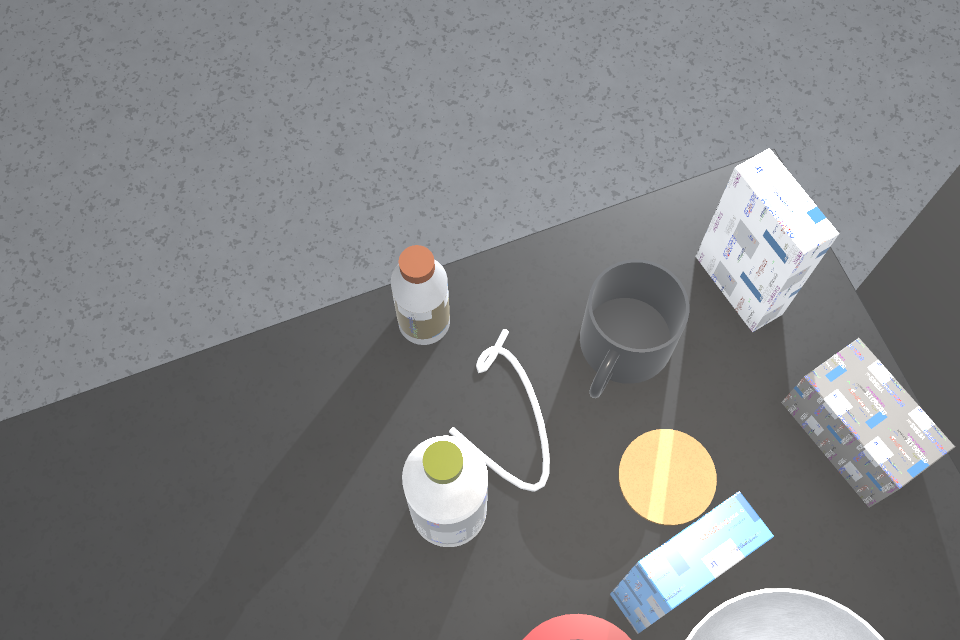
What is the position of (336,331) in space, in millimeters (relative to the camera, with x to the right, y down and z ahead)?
(-137, 11, 1003)

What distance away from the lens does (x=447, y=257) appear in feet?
6.20

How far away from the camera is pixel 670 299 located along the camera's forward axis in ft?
3.16

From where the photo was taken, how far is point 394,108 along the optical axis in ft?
6.59

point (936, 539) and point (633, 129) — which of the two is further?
point (633, 129)

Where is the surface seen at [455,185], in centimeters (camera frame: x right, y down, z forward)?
(-4.5, -24.8, 194.6)

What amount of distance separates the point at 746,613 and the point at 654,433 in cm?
17.8

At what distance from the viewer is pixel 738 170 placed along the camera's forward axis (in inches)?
34.30

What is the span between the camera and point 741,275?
96.2 cm

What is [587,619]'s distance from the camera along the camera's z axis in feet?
2.81

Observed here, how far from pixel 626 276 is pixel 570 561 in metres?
0.26

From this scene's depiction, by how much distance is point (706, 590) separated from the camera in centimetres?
91.3

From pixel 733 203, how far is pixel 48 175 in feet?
4.82

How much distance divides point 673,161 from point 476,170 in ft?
1.21

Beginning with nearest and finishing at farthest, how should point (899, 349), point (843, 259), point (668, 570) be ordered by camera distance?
point (668, 570) < point (899, 349) < point (843, 259)

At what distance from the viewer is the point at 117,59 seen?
2050mm

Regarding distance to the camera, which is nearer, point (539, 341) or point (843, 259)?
point (539, 341)
